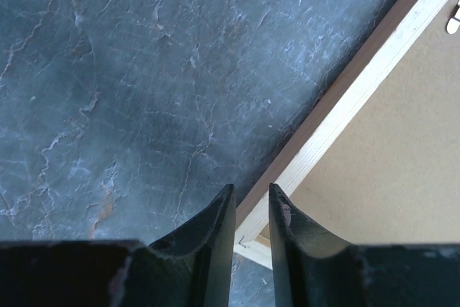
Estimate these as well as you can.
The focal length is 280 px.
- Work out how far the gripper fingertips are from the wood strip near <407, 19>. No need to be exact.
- Around 12 centimeters.
